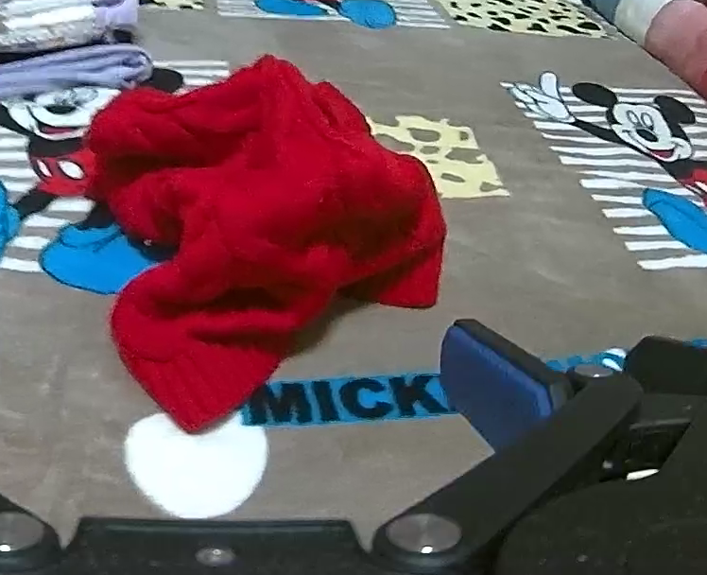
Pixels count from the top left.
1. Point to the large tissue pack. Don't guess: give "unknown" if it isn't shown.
unknown
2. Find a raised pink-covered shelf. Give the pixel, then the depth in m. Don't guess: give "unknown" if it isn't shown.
unknown
3. i need the depth for the red sweater seen at <262, 206>
Use m. Don't guess: give "unknown" if it isn't shown.
Close to 0.327 m.
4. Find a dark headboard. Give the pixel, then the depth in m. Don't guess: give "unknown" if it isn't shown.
unknown
